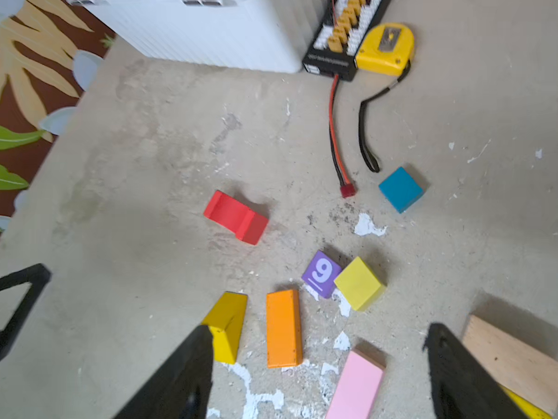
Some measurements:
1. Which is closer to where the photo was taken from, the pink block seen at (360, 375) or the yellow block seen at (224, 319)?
the pink block
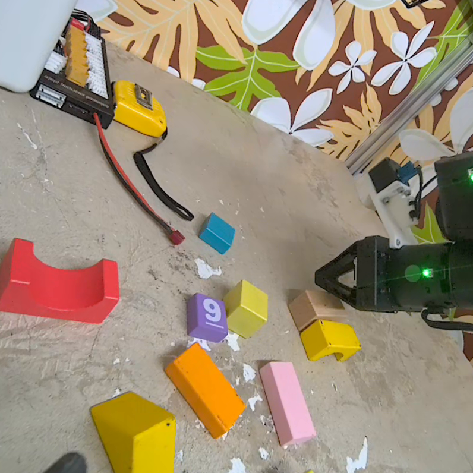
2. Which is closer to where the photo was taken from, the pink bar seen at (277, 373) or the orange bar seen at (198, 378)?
the orange bar
